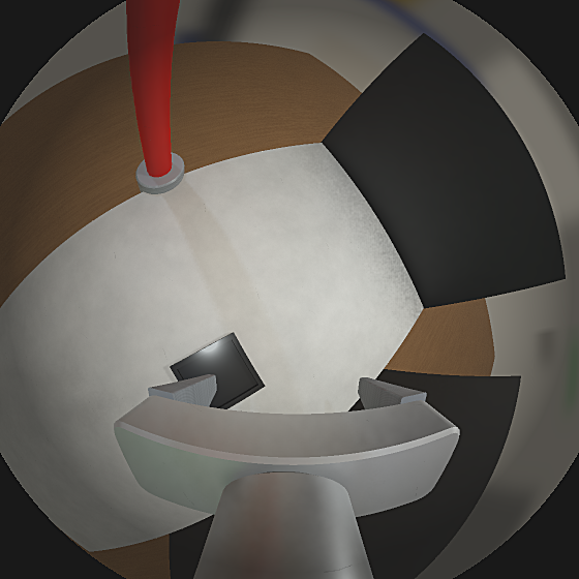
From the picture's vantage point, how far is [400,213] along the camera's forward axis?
0.433 meters

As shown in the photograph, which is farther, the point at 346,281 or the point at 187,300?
the point at 346,281

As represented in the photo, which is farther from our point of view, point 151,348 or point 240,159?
point 240,159

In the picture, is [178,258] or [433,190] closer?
[178,258]

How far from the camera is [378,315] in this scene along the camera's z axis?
41.3 cm

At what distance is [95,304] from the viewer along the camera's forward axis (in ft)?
0.684

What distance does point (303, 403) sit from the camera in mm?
311

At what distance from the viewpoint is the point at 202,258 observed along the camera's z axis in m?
0.290

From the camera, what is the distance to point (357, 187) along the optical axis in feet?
1.598

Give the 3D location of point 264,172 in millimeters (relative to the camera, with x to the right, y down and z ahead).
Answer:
(-51, -234, 365)

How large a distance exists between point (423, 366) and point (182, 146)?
9.349 ft

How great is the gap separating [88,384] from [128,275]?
0.600 feet

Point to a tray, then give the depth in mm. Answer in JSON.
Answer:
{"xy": [226, 370], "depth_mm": 272}

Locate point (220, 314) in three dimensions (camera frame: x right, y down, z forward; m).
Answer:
(-0.100, 0.037, 0.288)

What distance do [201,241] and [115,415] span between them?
0.306 meters

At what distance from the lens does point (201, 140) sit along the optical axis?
3.844 ft

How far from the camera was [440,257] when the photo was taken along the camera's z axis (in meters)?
0.403

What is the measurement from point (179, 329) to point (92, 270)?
174 millimetres
